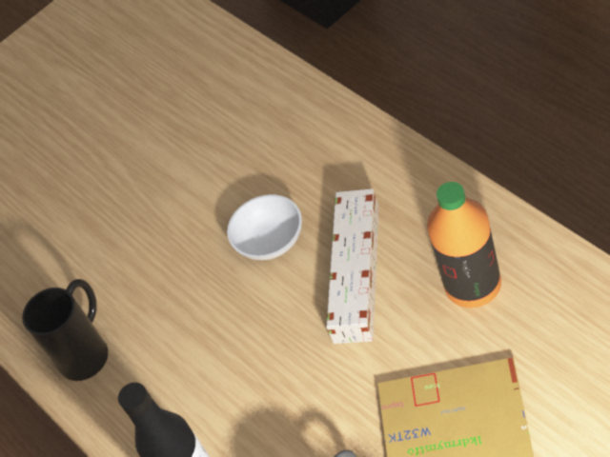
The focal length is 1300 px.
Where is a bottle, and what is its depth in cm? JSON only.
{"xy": [463, 248], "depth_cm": 142.8}
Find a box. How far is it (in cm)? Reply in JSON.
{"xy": [353, 267], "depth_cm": 155.1}
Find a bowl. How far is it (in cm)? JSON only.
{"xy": [265, 227], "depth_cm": 166.5}
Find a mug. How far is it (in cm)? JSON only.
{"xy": [73, 338], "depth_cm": 153.6}
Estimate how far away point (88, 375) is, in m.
1.59
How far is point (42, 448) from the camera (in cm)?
229.5
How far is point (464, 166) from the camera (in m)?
1.65
